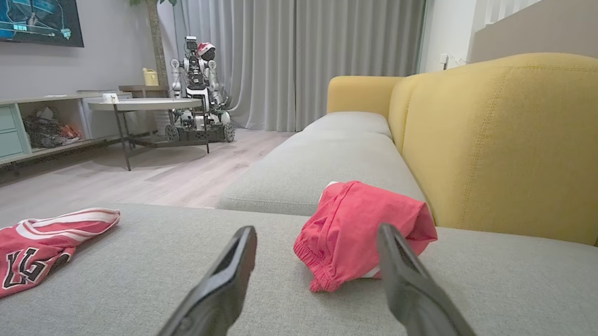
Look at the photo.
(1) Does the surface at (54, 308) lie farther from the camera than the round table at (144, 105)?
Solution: no
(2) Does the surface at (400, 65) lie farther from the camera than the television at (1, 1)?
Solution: yes
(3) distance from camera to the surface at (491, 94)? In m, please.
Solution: 0.554 metres
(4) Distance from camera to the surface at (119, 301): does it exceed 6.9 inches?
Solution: yes
